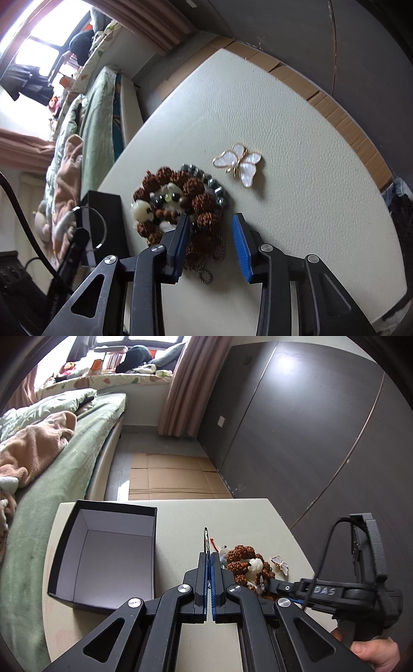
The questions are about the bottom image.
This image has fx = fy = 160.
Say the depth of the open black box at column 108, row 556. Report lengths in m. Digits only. 0.167
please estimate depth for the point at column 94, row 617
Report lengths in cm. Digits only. 11.2
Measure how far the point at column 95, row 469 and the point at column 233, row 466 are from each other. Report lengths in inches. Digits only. 34.0
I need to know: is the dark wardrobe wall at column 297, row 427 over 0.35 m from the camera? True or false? True.
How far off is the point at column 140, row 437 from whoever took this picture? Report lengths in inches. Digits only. 51.8
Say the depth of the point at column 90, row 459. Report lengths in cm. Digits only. 36.7
